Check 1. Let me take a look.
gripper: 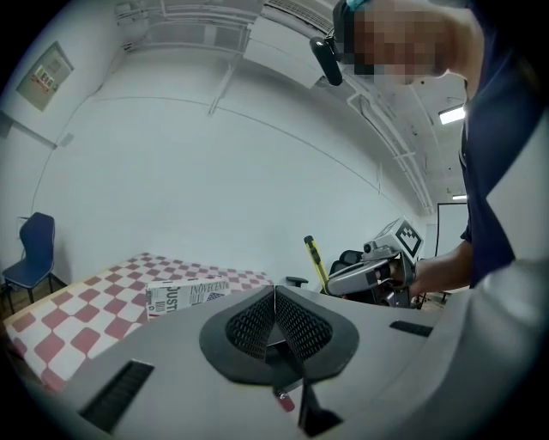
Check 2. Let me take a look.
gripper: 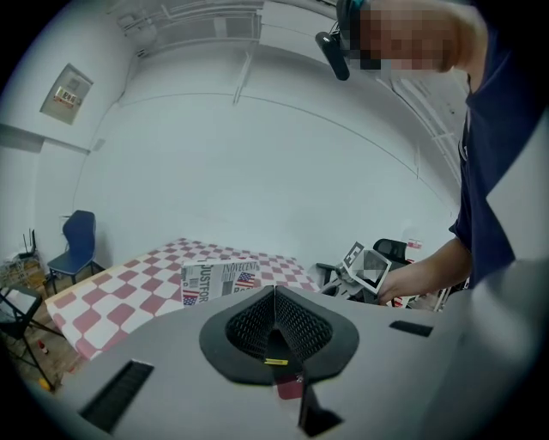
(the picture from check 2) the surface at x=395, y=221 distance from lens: 129 cm
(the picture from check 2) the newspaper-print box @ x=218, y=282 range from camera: 37 cm
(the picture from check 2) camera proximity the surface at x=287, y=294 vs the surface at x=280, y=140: the surface at x=287, y=294
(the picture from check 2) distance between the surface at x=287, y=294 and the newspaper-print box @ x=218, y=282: 37 cm
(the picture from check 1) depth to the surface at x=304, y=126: 123 cm
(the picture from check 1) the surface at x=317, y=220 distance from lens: 131 cm
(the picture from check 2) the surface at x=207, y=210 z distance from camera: 100 cm
